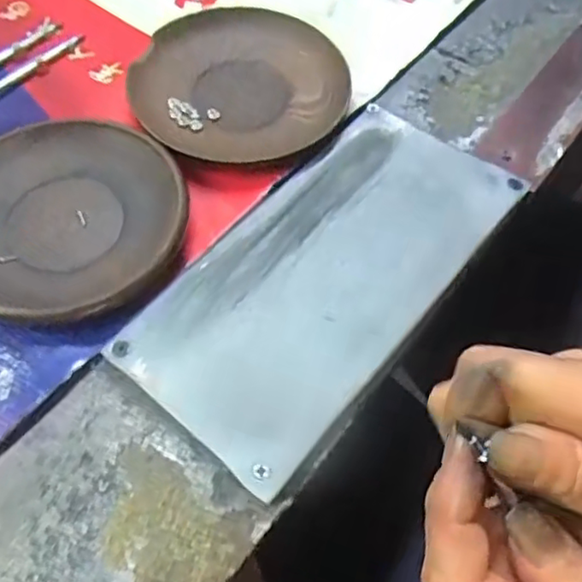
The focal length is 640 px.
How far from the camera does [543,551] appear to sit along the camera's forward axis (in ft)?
0.623

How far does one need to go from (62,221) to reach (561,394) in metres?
0.228

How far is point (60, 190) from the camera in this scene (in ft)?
1.012

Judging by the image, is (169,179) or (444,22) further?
(444,22)

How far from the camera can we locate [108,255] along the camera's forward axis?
296 millimetres

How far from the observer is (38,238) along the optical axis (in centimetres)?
29.5

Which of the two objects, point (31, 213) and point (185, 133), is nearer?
point (31, 213)

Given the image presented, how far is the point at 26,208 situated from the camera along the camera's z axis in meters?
0.301

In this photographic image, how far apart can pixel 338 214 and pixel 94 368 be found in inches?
5.22

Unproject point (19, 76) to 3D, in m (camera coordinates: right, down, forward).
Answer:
(-0.151, -0.119, 0.353)

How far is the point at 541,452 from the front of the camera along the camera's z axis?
0.616ft

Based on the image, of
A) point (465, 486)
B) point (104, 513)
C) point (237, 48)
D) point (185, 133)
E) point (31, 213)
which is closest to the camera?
point (465, 486)

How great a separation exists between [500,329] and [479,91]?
0.457ft

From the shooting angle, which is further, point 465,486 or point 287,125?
point 287,125

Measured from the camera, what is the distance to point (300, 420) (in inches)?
10.04

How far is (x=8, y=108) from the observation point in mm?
344

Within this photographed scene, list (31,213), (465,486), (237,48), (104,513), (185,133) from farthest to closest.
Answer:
(237,48), (185,133), (31,213), (104,513), (465,486)

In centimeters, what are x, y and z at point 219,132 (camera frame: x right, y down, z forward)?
(-3.8, -8.3, 33.7)

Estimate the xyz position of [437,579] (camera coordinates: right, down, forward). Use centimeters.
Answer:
(4.1, 8.2, 18.1)

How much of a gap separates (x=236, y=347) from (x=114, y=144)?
0.126 m

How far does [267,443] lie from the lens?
0.817ft

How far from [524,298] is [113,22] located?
0.299 m

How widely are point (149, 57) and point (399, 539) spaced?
1.016ft
